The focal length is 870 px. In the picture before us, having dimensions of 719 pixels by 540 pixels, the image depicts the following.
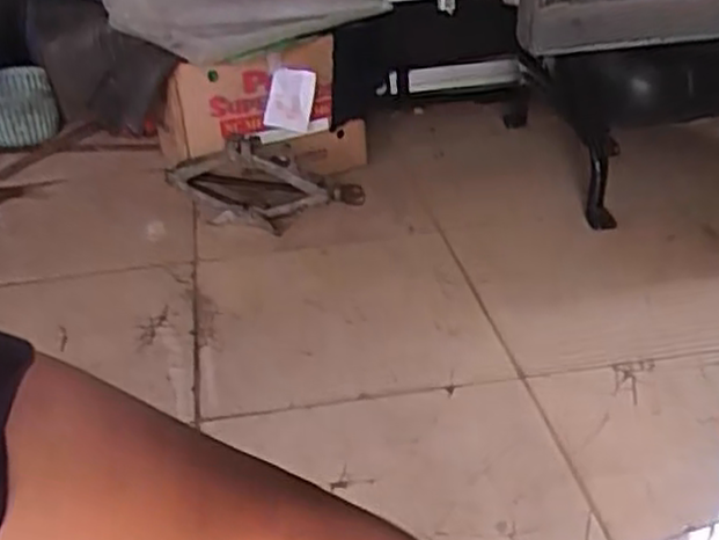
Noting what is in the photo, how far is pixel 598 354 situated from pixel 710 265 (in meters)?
0.260

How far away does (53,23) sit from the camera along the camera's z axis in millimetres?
1441

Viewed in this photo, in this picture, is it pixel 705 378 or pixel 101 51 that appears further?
pixel 101 51

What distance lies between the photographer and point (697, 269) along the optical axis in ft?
3.940

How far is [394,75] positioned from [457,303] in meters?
0.551

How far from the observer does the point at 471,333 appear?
112.1cm

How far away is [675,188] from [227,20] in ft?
2.396

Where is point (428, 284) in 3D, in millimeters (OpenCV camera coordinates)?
(96, 20, 1207)

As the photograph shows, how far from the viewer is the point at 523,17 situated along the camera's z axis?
449 millimetres

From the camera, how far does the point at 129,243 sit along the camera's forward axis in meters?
1.390

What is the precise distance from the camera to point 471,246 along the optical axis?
1.279 metres

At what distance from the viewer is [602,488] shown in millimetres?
897

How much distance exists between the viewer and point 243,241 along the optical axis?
1338 mm

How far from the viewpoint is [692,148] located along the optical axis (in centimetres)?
143.9

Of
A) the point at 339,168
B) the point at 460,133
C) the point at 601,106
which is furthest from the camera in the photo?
the point at 460,133

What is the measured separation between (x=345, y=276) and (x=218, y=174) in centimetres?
27.3

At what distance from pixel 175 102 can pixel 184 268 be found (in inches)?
10.07

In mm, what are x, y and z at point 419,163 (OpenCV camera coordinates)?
(108, -190, 1560)

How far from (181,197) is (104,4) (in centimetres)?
33.6

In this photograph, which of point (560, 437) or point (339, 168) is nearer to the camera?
point (560, 437)

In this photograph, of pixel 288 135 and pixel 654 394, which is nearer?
pixel 654 394

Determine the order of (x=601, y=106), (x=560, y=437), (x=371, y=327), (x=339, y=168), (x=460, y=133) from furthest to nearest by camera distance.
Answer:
1. (x=460, y=133)
2. (x=339, y=168)
3. (x=601, y=106)
4. (x=371, y=327)
5. (x=560, y=437)

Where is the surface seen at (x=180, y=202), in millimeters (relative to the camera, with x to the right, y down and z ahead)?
(-289, -109, 1392)
